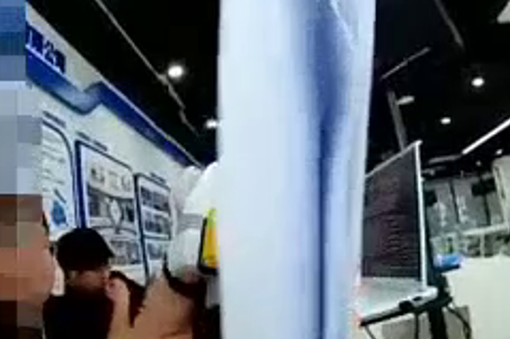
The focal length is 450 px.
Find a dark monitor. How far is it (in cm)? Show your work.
Location: (393, 195)
Endpoints: (394, 156), (394, 278)
Apparent size = 278 - 156 = 122 px
Physical size ≈ 22.4 cm
Distance = focal length · physical size / apparent size = 450 · 22.4 / 122 = 82.6 cm
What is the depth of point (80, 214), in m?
2.504
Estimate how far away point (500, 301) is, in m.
1.816
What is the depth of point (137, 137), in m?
3.743
